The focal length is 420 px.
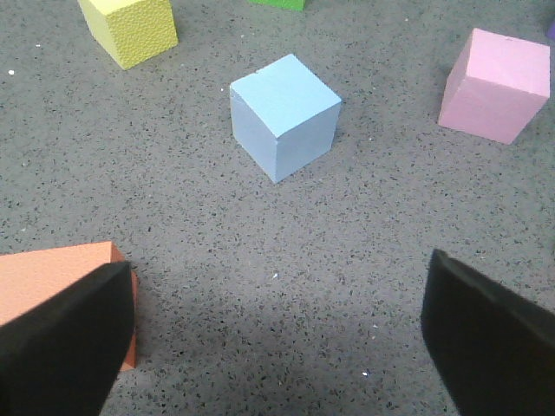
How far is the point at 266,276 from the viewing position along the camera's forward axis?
29.8 centimetres

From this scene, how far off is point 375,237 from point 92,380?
0.258 meters

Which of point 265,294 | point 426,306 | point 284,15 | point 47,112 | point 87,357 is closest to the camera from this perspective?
point 87,357

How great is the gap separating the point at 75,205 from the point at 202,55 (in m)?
0.186

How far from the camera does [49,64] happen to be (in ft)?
1.305

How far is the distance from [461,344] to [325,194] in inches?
9.86

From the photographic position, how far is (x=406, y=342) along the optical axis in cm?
27.8

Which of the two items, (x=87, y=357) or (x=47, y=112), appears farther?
(x=47, y=112)

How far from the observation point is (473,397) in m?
0.082

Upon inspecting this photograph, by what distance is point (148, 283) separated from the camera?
29.2 cm

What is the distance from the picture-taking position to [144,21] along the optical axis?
1.225ft

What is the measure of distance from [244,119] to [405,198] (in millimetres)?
140

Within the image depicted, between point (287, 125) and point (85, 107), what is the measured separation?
19.3 cm

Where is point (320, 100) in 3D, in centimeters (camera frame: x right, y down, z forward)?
(3.0, -6.3, 30.5)

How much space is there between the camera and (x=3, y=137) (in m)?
0.352

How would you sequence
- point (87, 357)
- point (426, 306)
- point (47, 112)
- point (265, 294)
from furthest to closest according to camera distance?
point (47, 112) > point (265, 294) > point (426, 306) > point (87, 357)

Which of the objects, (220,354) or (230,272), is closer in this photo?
(220,354)

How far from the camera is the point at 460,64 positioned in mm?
360

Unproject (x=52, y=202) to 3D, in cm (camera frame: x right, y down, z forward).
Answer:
(-17.0, 1.0, 32.2)

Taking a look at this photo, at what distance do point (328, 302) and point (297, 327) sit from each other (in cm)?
2.7

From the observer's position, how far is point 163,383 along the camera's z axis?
10.25 inches

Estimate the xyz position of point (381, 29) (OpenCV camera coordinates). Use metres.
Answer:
(0.107, -0.164, 0.441)
